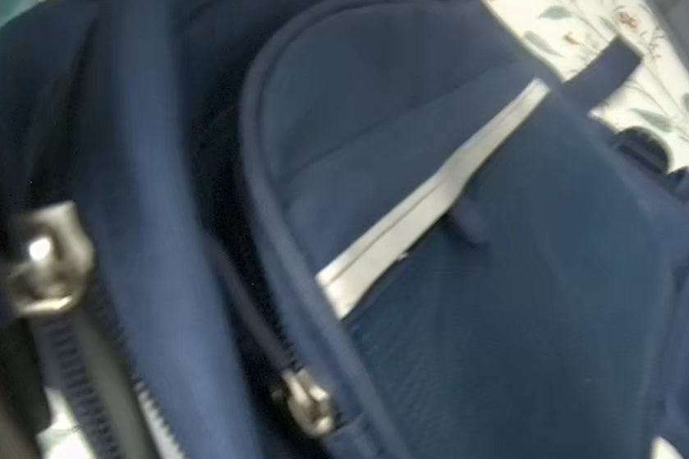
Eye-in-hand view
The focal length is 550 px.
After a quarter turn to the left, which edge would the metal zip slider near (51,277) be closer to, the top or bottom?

bottom

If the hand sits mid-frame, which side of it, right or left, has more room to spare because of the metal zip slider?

right

